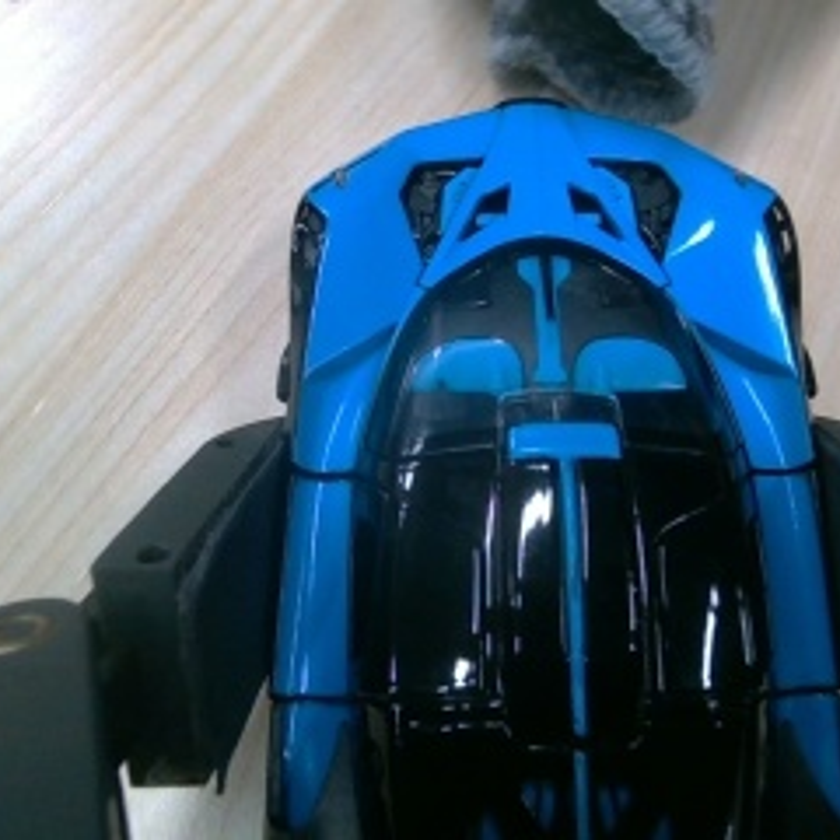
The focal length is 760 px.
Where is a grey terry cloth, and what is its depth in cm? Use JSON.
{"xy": [621, 50], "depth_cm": 13.5}
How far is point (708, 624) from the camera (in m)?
0.073
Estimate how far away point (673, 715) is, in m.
0.070
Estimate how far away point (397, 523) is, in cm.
7.7
